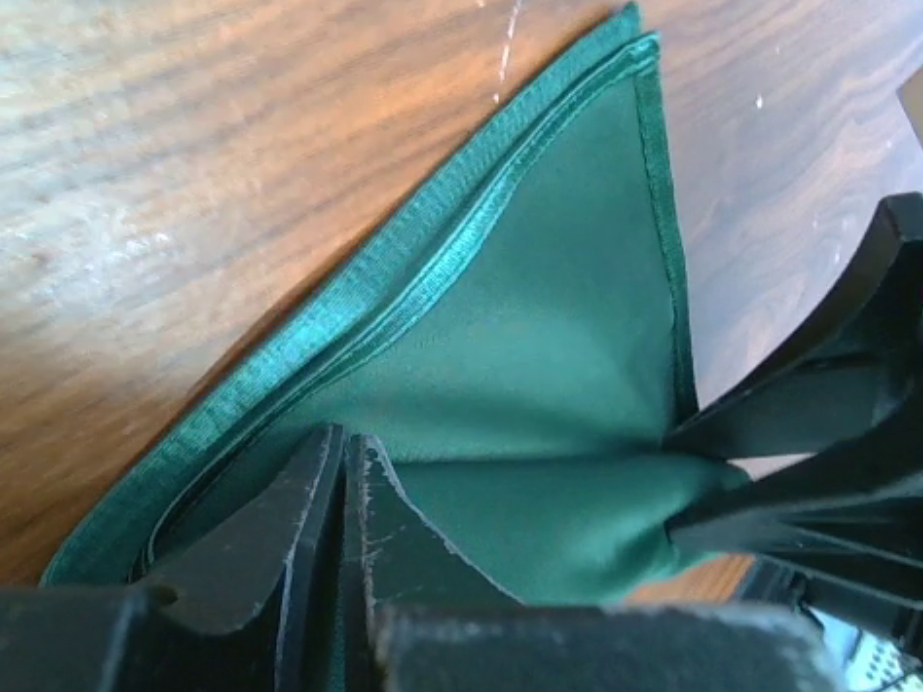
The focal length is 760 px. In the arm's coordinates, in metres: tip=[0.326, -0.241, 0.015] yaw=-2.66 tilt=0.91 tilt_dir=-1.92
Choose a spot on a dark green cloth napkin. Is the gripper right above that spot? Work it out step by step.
Dark green cloth napkin: at (501, 336)
Going straight down, the gripper lands at: (344, 449)
Offset right in the image ≈ 0.059 m
Offset up in the image ≈ 0.010 m
Image right, in the arm's axes = (cos(yaw), sin(yaw)) = (cos(-2.66), sin(-2.66)) = (-0.886, -0.463)
Image up, in the arm's axes = (-sin(yaw), cos(yaw)) = (0.463, -0.886)
Move = offset right × image right + offset up × image up = 0.059 × (-0.886, -0.463) + 0.010 × (0.463, -0.886) = (-0.048, -0.036) m
Goal = tip + move = (0.326, -0.241) + (-0.048, -0.036) = (0.278, -0.277) m
Distance to move = √((-0.048)² + (-0.036)²) = 0.060 m
Lined up (within 0.02 m)? 0.060 ≥ 0.02, so no
